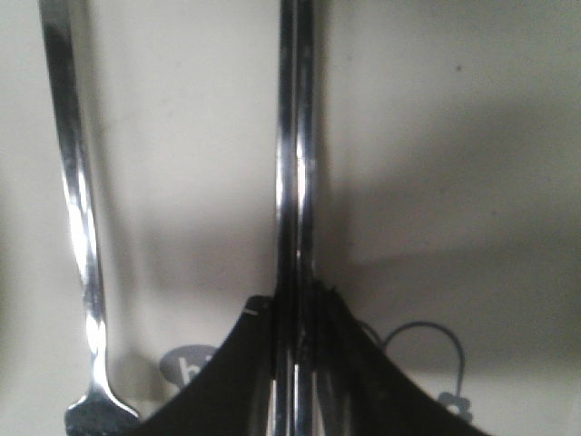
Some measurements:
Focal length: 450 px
Comparing the spot at (192, 392) with the spot at (120, 182), the nearer to the camera is the spot at (192, 392).
The camera sees the spot at (46, 361) at a depth of fourteen centimetres.
In the real scene, the spot at (120, 182) and the spot at (46, 361) are separated by six centimetres, point to point.
From the viewpoint of this photo, the spot at (426, 81) is eleven centimetres away.
